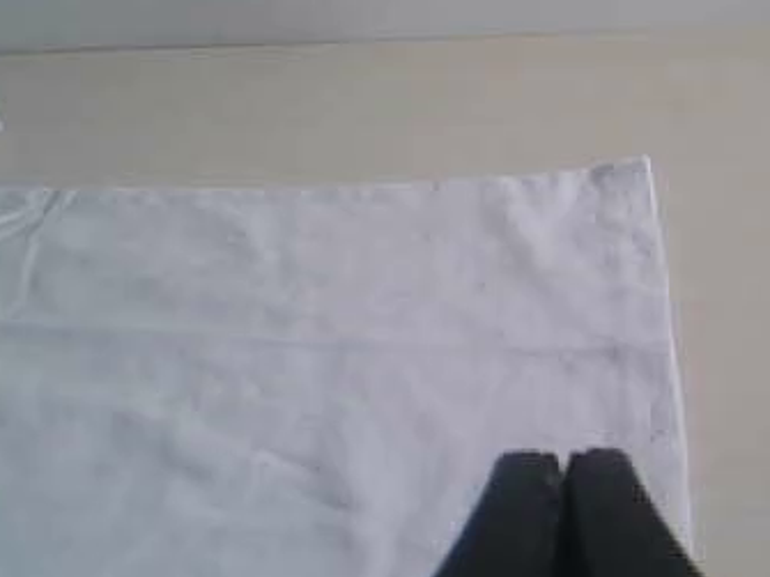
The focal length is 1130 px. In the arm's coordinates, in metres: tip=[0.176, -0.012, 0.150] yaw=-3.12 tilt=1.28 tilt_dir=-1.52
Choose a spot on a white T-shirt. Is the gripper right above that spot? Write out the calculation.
White T-shirt: at (217, 405)
Going straight down, the gripper lands: below the picture
Gap right in the picture ≈ -0.136 m
Gap up in the picture ≈ 0.214 m
Picture right, in the arm's axes = (cos(yaw), sin(yaw)) = (cos(-3.12), sin(-3.12)) = (-1.000, -0.022)
Picture up, in the arm's axes = (-sin(yaw), cos(yaw)) = (0.022, -1.000)
Move = gap right × picture right + gap up × picture up = -0.136 × (-1.000, -0.022) + 0.214 × (0.022, -1.000) = (0.141, -0.211) m
New position = tip + move = (0.176, -0.012) + (0.141, -0.211) = (0.317, -0.223) m
Distance to move = √(0.141² + (-0.211)²) = 0.254 m
Lined up (within 0.02 m)? 0.254 ≥ 0.02, so no
